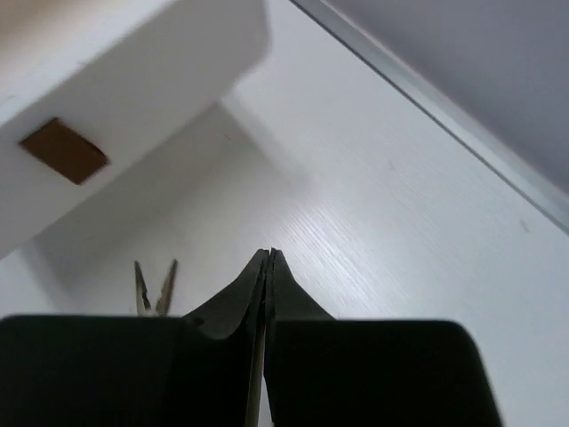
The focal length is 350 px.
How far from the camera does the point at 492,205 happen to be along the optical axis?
1.070 feet

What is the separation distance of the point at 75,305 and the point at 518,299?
16.71 inches

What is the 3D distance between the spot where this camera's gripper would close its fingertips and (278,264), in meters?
0.024

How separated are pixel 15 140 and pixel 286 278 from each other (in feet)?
0.461

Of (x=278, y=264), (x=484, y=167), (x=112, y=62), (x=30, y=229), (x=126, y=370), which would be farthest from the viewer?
(x=484, y=167)

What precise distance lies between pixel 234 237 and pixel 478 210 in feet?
0.774

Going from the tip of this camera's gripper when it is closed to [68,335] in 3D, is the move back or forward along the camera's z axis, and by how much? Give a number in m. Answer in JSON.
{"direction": "back", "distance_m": 0.117}

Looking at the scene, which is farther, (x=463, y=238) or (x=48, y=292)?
(x=48, y=292)

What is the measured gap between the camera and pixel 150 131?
21.3cm

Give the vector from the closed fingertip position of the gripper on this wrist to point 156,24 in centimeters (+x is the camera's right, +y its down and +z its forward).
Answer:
(-5.2, -10.6, 0.9)

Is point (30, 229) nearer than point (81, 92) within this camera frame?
No

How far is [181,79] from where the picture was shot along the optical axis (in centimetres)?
19.7

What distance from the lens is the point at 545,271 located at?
30.9cm

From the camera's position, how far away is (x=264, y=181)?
1.169 ft

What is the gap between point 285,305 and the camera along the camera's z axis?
0.087 m

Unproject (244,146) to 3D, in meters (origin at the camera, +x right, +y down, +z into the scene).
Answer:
(-0.042, -0.076, 0.367)

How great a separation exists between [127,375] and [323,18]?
44.2 cm

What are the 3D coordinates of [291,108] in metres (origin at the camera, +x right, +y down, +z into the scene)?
(0.007, -0.118, 0.370)

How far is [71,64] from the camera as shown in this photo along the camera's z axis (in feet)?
0.478

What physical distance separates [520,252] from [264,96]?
0.295m

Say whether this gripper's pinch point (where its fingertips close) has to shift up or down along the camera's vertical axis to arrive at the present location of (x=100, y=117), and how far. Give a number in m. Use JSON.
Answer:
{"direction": "up", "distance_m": 0.068}

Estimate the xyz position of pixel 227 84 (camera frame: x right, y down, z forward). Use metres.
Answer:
(-0.038, -0.089, 0.230)

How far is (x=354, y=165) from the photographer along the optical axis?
0.349m

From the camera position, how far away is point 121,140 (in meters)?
0.201

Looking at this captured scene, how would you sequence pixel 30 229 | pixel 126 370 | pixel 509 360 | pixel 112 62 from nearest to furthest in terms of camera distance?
pixel 126 370, pixel 112 62, pixel 30 229, pixel 509 360

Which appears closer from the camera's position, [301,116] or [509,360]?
[509,360]

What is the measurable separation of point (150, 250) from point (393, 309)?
24.4cm
